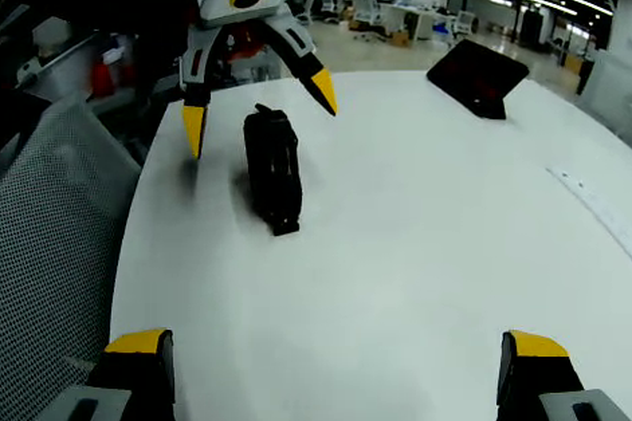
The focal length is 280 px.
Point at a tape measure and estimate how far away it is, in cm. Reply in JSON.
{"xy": [273, 169], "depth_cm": 23.7}
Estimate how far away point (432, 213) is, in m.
0.28
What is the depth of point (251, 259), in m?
0.23
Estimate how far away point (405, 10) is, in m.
3.49
